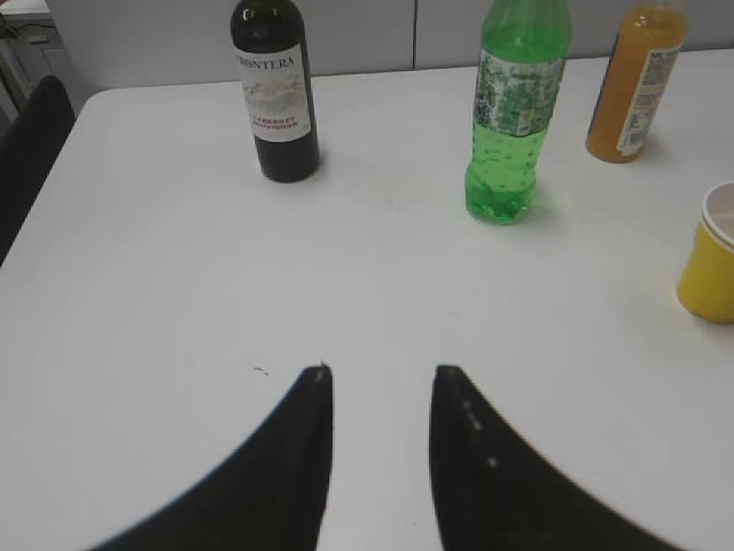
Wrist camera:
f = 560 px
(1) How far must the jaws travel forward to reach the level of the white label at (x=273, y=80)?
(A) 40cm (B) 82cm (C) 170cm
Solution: A
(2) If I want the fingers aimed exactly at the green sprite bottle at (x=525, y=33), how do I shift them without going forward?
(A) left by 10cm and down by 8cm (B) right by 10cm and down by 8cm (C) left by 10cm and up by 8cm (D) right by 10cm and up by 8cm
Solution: D
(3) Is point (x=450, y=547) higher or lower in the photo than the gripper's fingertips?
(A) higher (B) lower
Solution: B
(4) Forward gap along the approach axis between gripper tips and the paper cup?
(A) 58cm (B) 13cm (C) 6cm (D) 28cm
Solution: D
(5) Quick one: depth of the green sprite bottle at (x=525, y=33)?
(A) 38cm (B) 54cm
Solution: A
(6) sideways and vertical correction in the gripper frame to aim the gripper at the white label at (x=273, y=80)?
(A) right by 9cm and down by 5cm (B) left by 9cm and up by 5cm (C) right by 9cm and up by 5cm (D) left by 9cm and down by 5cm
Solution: B
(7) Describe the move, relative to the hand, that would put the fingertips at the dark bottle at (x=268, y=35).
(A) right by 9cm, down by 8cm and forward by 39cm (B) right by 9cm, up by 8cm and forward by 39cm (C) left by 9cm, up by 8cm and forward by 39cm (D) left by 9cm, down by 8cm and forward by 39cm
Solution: C
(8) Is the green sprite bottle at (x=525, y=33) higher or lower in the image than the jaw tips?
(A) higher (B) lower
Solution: A
